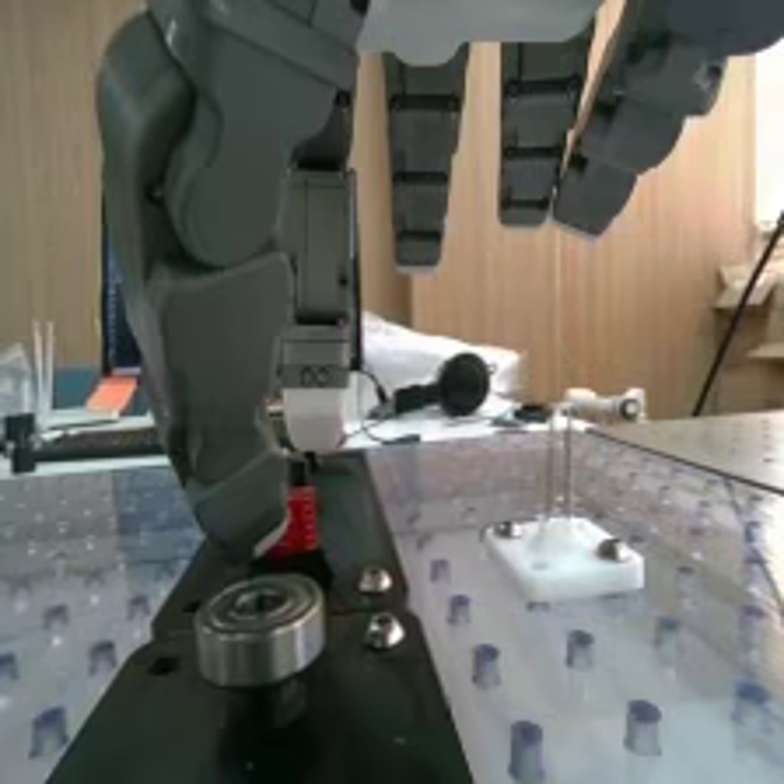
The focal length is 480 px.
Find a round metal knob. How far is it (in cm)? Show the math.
Position in the image: (264, 631)
Edge pixels: (196, 638), (324, 624)
Span in the image = √((324 - 196)² + (638 - 624)²) = 129 px
Physical span ≈ 2.3 cm
Depth = focal length · physical span / span in the image = 480 · 2.3 / 129 = 8.6 cm
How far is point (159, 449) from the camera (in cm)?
78.2
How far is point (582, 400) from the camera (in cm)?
243.6
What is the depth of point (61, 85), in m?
2.464
